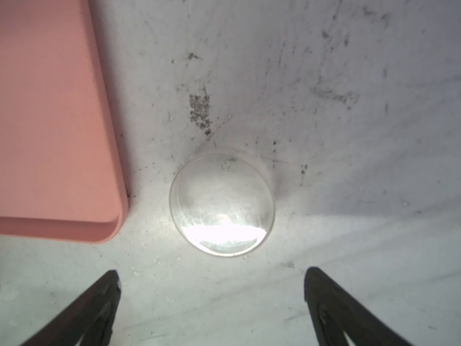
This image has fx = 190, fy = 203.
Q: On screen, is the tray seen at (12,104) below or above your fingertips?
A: Above
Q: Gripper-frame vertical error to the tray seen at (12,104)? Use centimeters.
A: Up 6.3 centimeters
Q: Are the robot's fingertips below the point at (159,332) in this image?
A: No
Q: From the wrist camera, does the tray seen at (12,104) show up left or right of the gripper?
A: Left
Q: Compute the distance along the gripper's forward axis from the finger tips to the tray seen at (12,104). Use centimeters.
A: 8.5 centimeters
